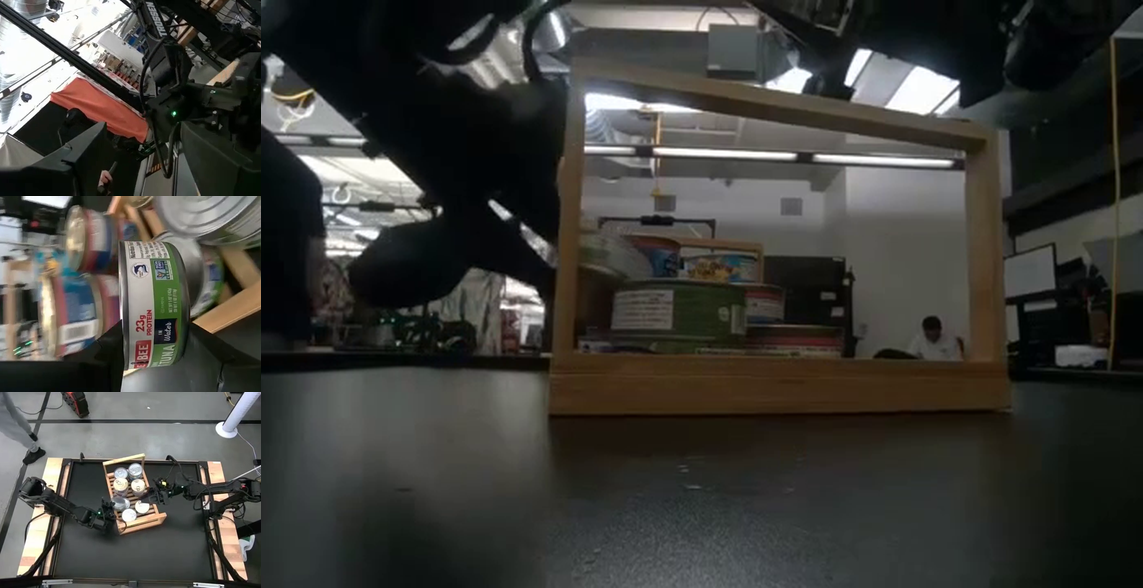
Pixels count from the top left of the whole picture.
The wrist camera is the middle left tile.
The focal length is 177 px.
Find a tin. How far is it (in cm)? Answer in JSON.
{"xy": [151, 299], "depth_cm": 8.3}
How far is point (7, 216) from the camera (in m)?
2.132
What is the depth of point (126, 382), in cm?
30.7
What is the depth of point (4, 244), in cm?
379.4
